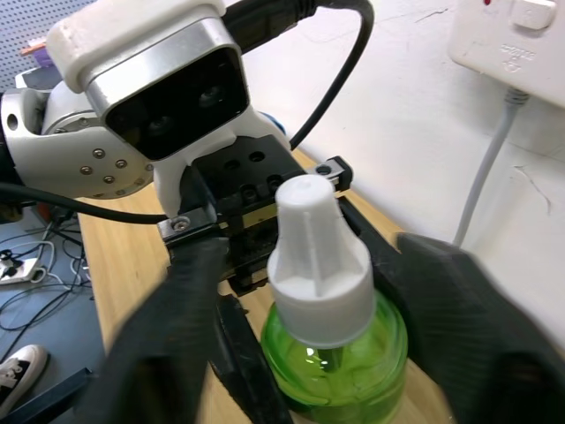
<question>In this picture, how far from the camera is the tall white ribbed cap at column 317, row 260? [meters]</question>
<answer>Close to 0.081 meters.</answer>
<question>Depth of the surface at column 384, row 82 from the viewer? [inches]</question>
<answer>Maybe 12.6 inches.</answer>
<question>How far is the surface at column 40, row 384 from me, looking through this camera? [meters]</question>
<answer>Depth: 0.876 meters.</answer>
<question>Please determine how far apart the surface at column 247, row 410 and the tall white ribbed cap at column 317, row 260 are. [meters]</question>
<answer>Straight line: 0.044 meters.</answer>
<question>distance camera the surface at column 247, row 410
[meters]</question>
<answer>The camera is 0.089 meters from the surface at column 247, row 410.</answer>
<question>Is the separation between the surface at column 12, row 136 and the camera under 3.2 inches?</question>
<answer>No.</answer>
